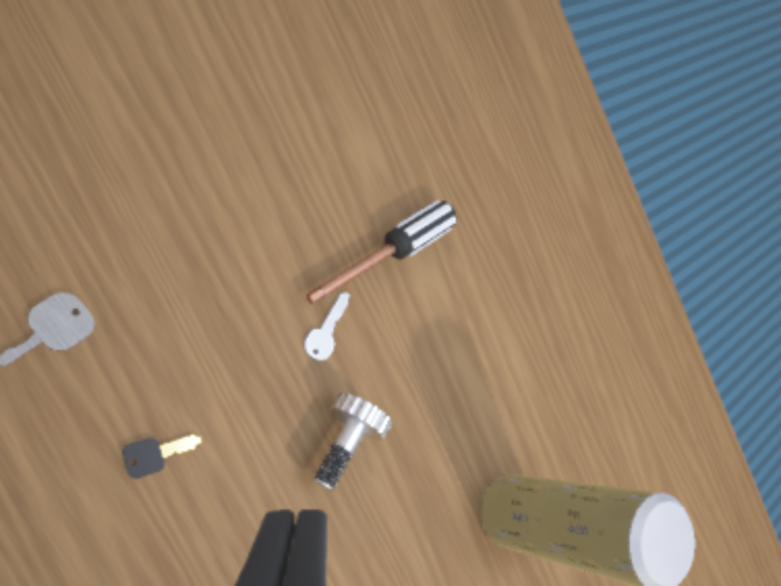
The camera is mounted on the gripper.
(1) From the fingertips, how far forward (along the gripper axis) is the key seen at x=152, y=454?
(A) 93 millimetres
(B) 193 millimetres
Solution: (B) 193 millimetres
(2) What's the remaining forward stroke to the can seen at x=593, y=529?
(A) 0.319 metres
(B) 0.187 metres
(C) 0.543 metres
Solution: (B) 0.187 metres
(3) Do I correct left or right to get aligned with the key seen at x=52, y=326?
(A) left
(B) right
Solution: (A) left
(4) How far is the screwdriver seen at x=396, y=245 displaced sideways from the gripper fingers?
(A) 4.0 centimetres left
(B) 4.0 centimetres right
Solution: (B) 4.0 centimetres right
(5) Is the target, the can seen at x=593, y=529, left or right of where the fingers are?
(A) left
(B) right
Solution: (B) right
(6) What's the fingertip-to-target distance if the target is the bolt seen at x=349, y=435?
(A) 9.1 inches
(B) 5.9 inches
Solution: (A) 9.1 inches
